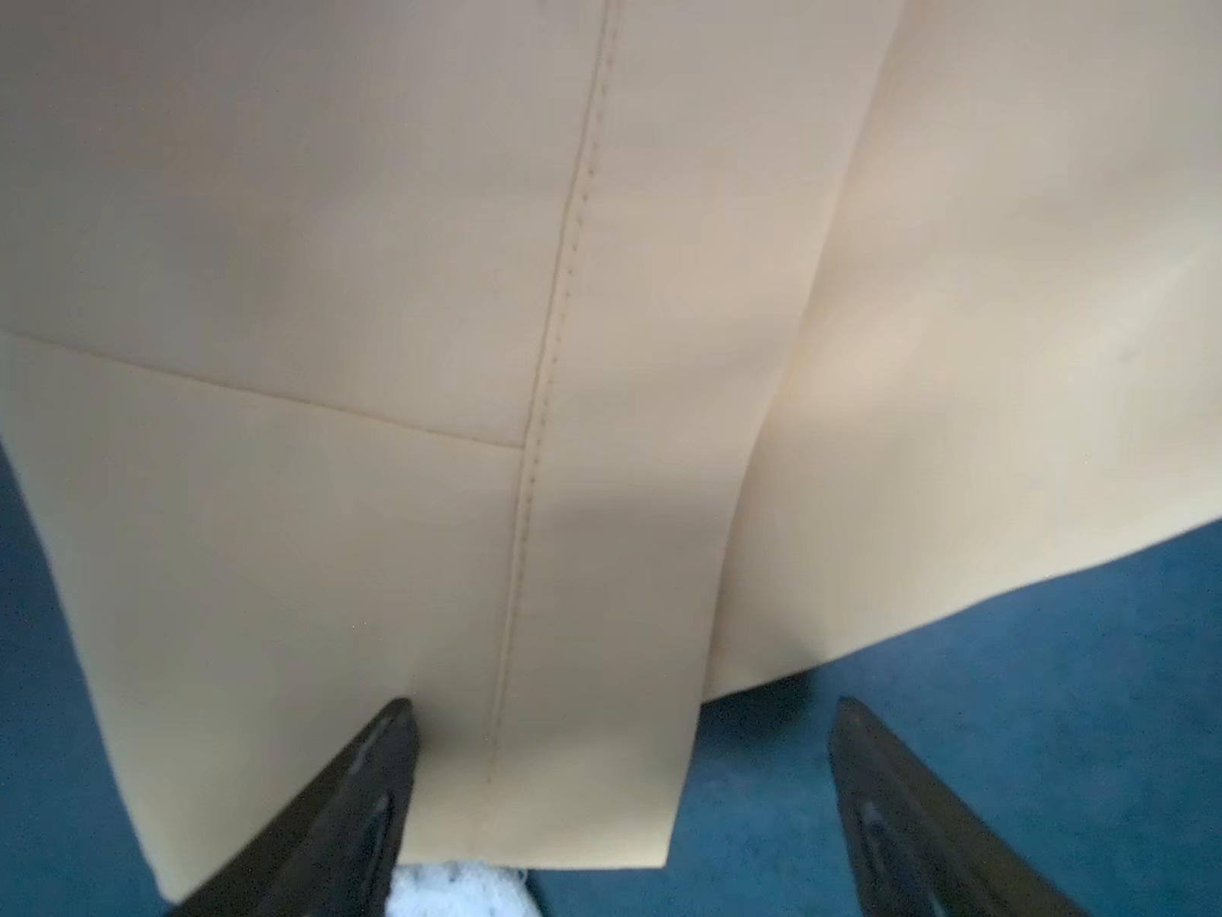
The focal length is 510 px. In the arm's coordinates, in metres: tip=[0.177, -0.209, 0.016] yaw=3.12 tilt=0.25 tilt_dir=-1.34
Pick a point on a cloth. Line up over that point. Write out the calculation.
Cloth: at (548, 361)
Going straight down, the gripper lands at: (621, 693)
Offset right in the image ≈ -0.012 m
Offset up in the image ≈ 0.065 m
Image right, in the arm's axes = (cos(yaw), sin(yaw)) = (cos(3.12), sin(3.12)) = (-1.000, 0.022)
Image up, in the arm's axes = (-sin(yaw), cos(yaw)) = (-0.022, -1.000)
Move = offset right * image right + offset up * image up = -0.012 * (-1.000, 0.022) + 0.065 * (-0.022, -1.000) = (0.011, -0.065) m
Target = tip + move = (0.177, -0.209) + (0.011, -0.065) = (0.188, -0.274) m
Distance to move = sqrt(0.011^2 + (-0.065)^2) = 0.066 m
Lined up before moving (within 0.02 m)? 0.066 >= 0.02, so no
